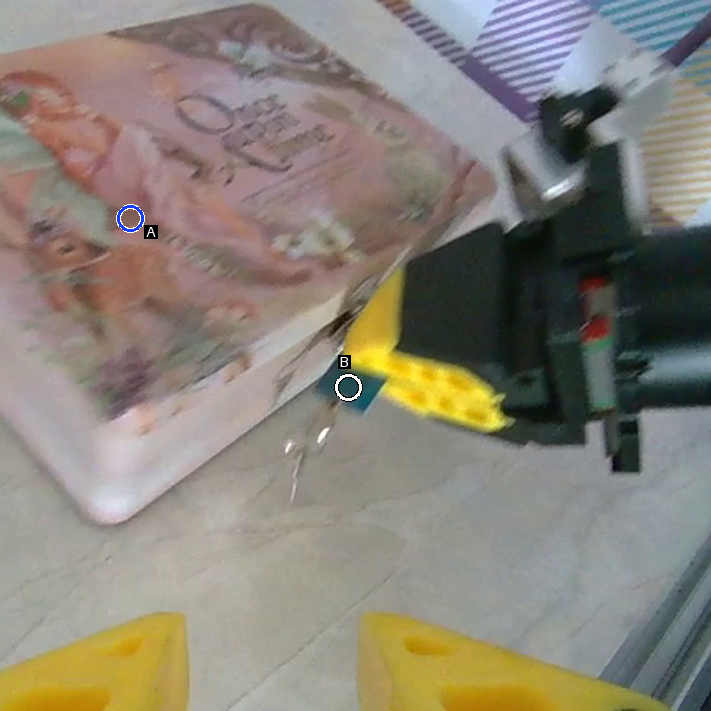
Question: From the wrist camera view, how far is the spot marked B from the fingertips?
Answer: 164mm

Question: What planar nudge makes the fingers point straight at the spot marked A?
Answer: Left by 51mm and up by 28mm

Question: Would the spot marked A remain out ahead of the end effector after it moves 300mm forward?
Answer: No

